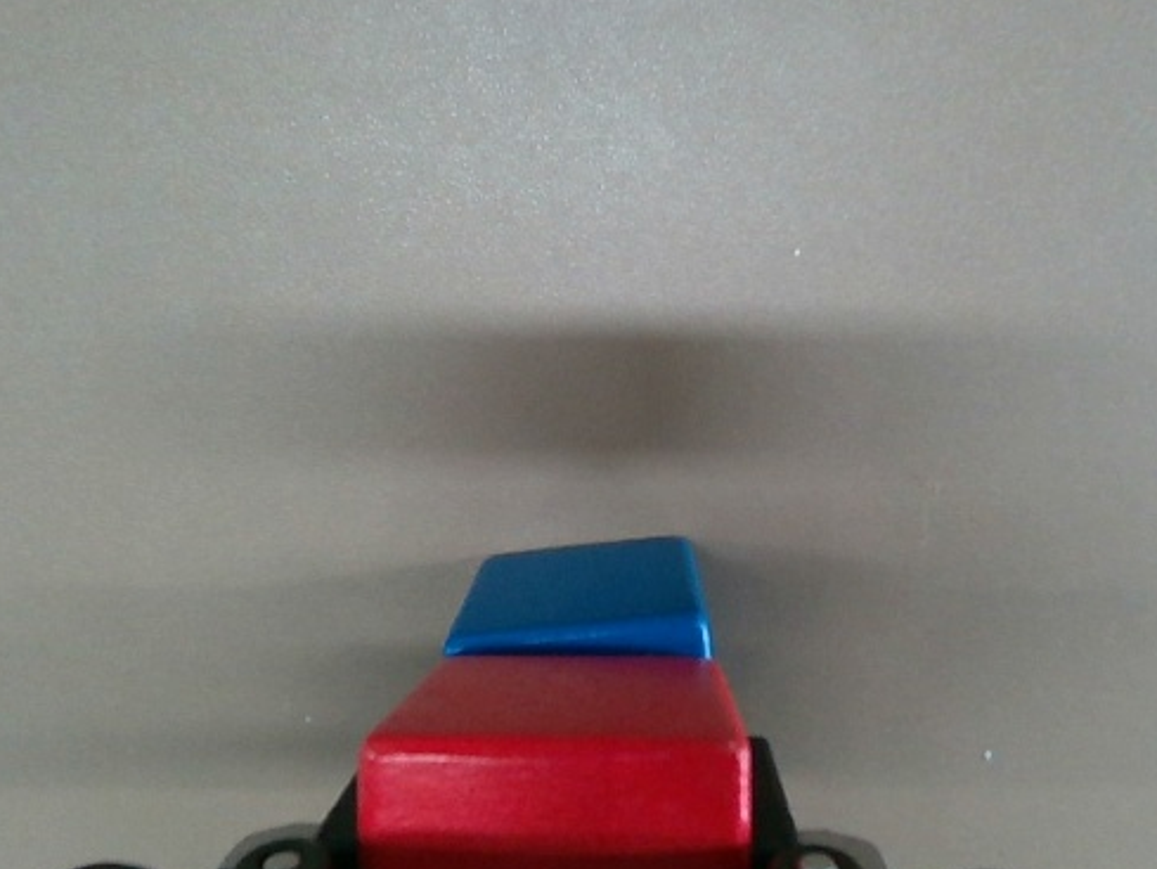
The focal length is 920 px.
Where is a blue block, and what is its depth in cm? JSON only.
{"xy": [625, 600], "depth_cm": 17.7}
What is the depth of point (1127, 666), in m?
0.222
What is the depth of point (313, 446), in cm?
20.6
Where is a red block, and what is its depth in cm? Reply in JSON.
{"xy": [557, 801], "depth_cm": 11.9}
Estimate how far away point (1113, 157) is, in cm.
19.7
